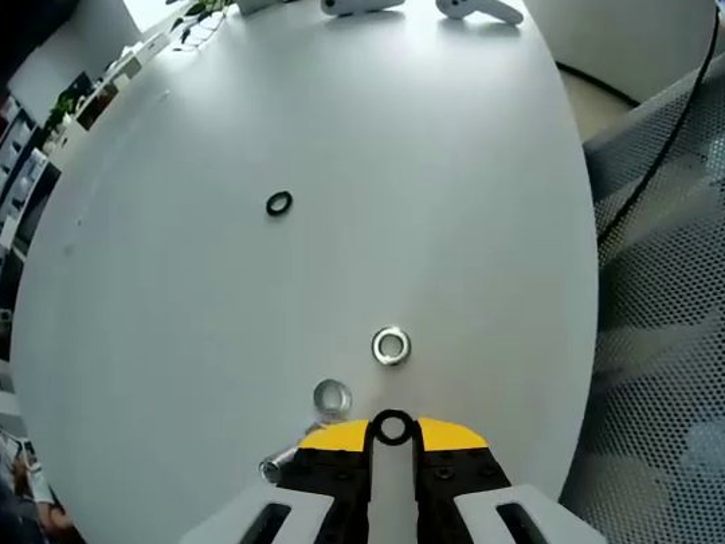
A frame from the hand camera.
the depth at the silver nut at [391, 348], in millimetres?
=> 138 millimetres
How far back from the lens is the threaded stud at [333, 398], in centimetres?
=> 13.4 centimetres
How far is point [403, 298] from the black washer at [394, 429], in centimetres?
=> 6.7 centimetres
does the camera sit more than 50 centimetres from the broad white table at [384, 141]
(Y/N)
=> N
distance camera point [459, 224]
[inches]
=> 6.1 inches
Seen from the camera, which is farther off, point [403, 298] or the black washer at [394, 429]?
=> point [403, 298]
